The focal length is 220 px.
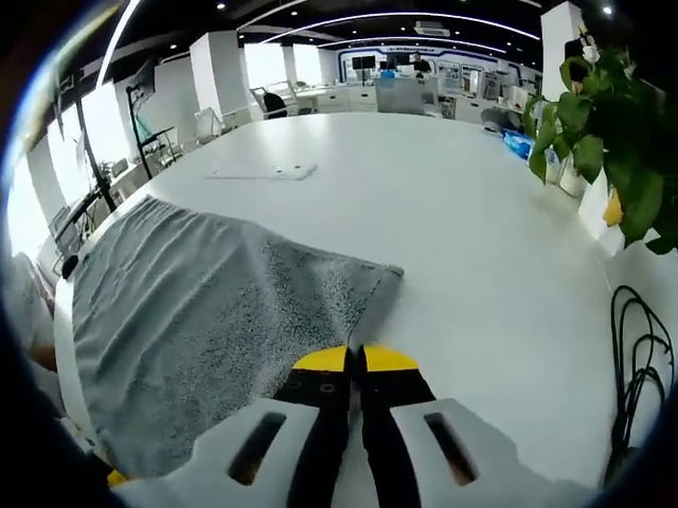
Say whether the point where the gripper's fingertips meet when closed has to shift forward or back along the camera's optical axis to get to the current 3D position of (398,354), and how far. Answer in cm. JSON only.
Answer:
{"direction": "back", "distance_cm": 2.8}

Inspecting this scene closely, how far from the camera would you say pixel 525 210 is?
233mm

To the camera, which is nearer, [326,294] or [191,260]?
[326,294]

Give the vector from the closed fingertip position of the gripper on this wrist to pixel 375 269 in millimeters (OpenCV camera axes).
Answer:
(8, -39, 46)

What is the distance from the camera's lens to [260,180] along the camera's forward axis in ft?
1.129

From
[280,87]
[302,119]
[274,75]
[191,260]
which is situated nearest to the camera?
[191,260]

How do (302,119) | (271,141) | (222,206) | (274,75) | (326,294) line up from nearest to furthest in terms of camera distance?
(326,294), (222,206), (271,141), (302,119), (274,75)

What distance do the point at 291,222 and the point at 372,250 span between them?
100 millimetres

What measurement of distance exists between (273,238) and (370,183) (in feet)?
0.499

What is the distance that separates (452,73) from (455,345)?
6.561 m

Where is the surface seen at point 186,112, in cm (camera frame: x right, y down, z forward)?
(-333.7, -276.8, 302.8)

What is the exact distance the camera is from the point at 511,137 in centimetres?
43.9

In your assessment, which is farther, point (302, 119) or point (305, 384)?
point (302, 119)

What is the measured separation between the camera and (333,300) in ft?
0.501

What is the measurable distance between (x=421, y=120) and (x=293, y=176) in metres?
0.512

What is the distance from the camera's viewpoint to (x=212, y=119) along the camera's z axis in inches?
91.91

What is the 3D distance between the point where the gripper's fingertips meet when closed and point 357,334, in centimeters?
0.8

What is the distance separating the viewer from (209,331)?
0.479 feet

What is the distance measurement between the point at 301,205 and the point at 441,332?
21.1 centimetres

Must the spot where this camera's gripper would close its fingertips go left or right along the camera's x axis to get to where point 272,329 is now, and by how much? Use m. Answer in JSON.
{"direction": "left", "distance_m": 0.066}

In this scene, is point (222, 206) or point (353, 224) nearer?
point (353, 224)

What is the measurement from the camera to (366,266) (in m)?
0.174

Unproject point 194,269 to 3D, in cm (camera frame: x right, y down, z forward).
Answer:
(-17.0, 2.3, 20.1)

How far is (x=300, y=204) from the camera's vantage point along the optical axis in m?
0.271

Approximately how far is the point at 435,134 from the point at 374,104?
6.676 feet

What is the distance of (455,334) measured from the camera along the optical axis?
0.136 meters

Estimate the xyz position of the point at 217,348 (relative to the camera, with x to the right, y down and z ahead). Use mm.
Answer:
(-100, 76, 135)
